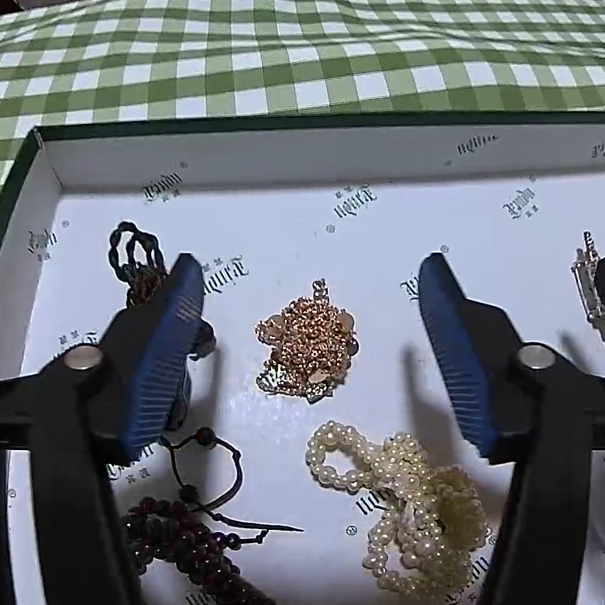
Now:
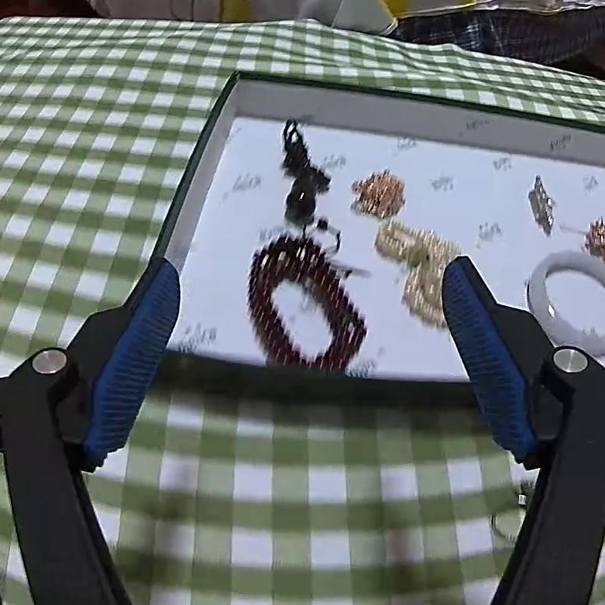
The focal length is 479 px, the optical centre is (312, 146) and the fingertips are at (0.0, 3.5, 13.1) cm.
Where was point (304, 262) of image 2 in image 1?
[171, 542]
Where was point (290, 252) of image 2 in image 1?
[141, 530]
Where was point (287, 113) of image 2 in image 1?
[142, 176]
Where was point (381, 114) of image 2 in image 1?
[307, 152]
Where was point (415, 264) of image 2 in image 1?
[383, 496]
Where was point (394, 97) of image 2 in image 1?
[328, 125]
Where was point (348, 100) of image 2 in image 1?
[246, 140]
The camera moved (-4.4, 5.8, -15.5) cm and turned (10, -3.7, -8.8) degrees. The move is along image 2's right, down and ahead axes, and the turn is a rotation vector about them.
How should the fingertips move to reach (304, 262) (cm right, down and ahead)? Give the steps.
Same point in image 1: (171, 542)
Lens distortion: too large to triangulate
Depth ≈ 22.8 cm
Right of the camera ≈ -0.4 cm
Down from the camera ≈ 5.7 cm
Offset = (right, down, depth) − fingertips = (-0.4, 5.7, 22.8) − (0.0, 3.5, 13.1) = (-0.4, 2.2, 9.7) cm
Would closing now pinch that exact spot? no
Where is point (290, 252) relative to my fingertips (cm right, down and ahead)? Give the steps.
Same point in image 1: (141, 530)
Lens distortion: too large to triangulate
Depth ≈ 22.9 cm
Right of the camera = (x − centre x) × depth / focal length = (290 − 312) × 22.9 / 479 = -1.1 cm
Down from the camera = (y − centre y) × depth / focal length = (252 − 146) × 22.9 / 479 = 5.1 cm
Offset = (right, down, depth) − fingertips = (-1.1, 5.1, 22.9) − (0.0, 3.5, 13.1) = (-1.1, 1.6, 9.8) cm
Would closing now pinch that exact spot? no
